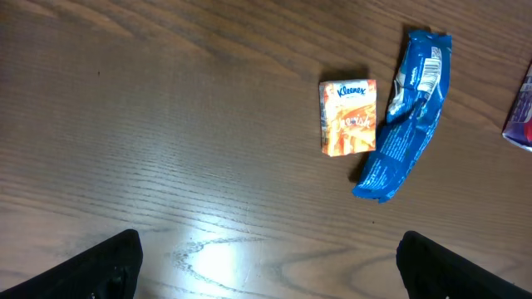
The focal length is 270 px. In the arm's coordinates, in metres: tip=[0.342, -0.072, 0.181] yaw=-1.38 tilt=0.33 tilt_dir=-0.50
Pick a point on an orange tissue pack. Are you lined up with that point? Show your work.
Orange tissue pack: at (347, 116)
Going straight down, the gripper lands at: (227, 146)
Gap right in the picture ≈ 0.116 m
Gap up in the picture ≈ 0.032 m
Picture right, in the arm's axes = (cos(yaw), sin(yaw)) = (cos(-1.38), sin(-1.38)) = (0.190, -0.982)
Picture up, in the arm's axes = (-sin(yaw), cos(yaw)) = (0.982, 0.190)
Move = gap right × picture right + gap up × picture up = 0.116 × (0.190, -0.982) + 0.032 × (0.982, 0.190) = (0.053, -0.108) m
Target = tip + move = (0.342, -0.072) + (0.053, -0.108) = (0.395, -0.180) m
Length of the move = √(0.053² + (-0.108)²) = 0.120 m
Lined up (within 0.02 m)? 0.120 ≥ 0.02, so no
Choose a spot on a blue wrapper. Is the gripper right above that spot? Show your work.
Blue wrapper: at (402, 116)
Going straight down, the gripper lands at: (227, 146)
Gap right in the picture ≈ 0.184 m
Gap up in the picture ≈ 0.032 m
Picture right, in the arm's axes = (cos(yaw), sin(yaw)) = (cos(-1.38), sin(-1.38)) = (0.190, -0.982)
Picture up, in the arm's axes = (-sin(yaw), cos(yaw)) = (0.982, 0.190)
Move = gap right × picture right + gap up × picture up = 0.184 × (0.190, -0.982) + 0.032 × (0.982, 0.190) = (0.066, -0.175) m
Target = tip + move = (0.342, -0.072) + (0.066, -0.175) = (0.408, -0.247) m
Length of the move = √(0.066² + (-0.175)²) = 0.187 m
Lined up (within 0.02 m)? 0.187 ≥ 0.02, so no
